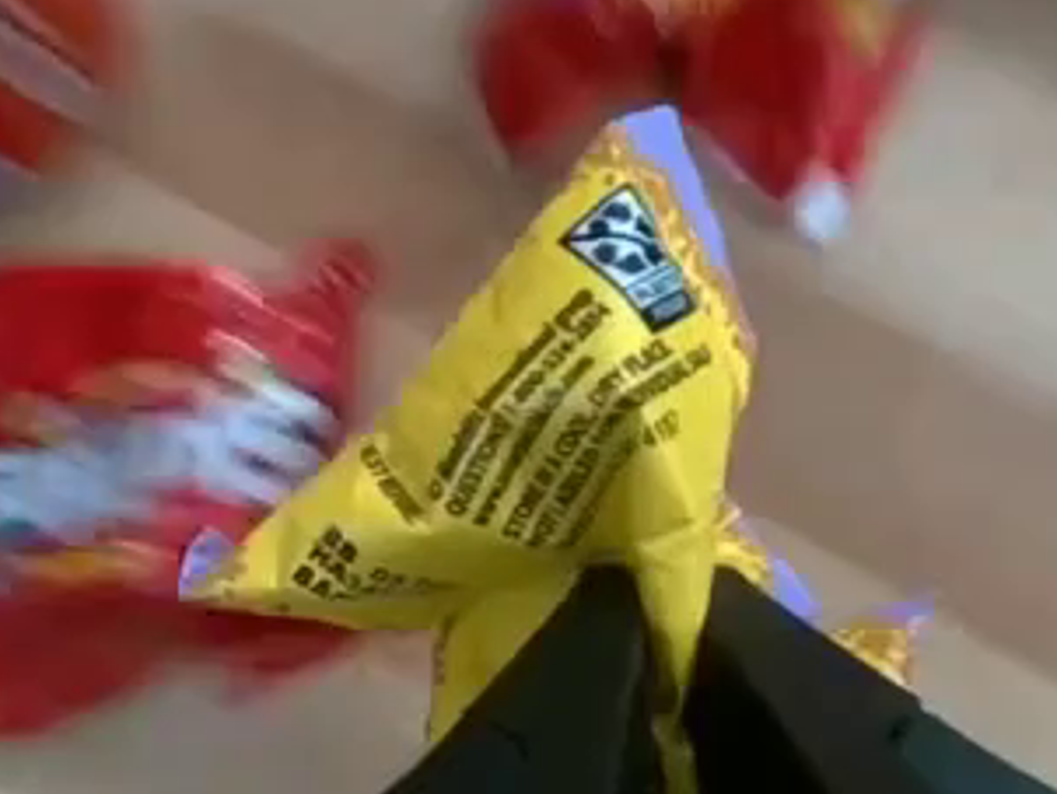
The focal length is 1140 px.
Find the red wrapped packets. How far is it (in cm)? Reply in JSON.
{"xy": [89, 473], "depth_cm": 14.9}
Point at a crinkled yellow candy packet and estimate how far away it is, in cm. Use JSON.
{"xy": [540, 421], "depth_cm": 9.4}
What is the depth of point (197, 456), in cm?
14.6
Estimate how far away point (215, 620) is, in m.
0.15
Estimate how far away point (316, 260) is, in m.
0.17
